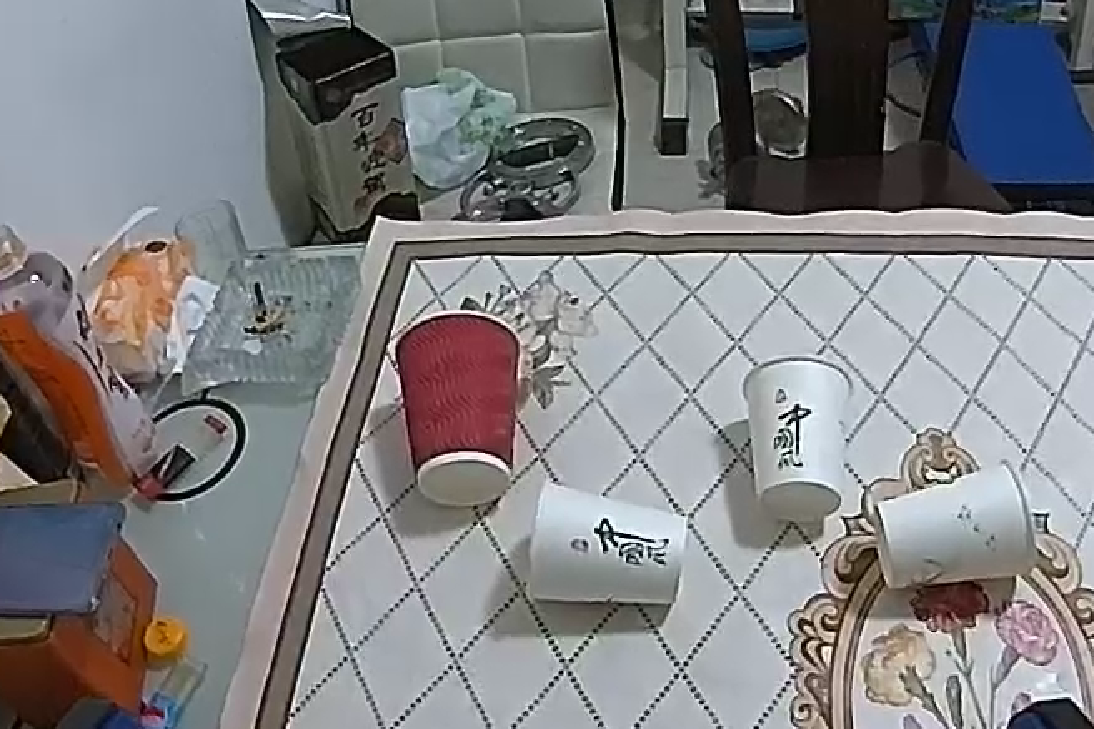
- Sweeping the white printed cup at (966,528) away from the red cup at (458,363) means moving it which way in the image, left or right?
A) right
B) left
- A) right
- If I tell someone standing where the camera is to look right of the white printed cup at (966,528) to find the plain white cup at (800,400), is that correct advice?
A) yes
B) no
- B) no
- Which way should a wrist camera swing, right or left, to re-center its view from the red cup at (458,363) to the plain white cup at (800,400)?
A) left
B) right
- B) right
- If a banner gradually covered the image from the bottom up, which of the red cup at (458,363) or the white printed cup at (966,528) would be hidden first?
A) the white printed cup
B) the red cup
- A) the white printed cup
- If this photo were rotated 180 degrees, which would then sit nearer the top edge, the white printed cup at (966,528) or the red cup at (458,363)?
A) the white printed cup
B) the red cup
- A) the white printed cup
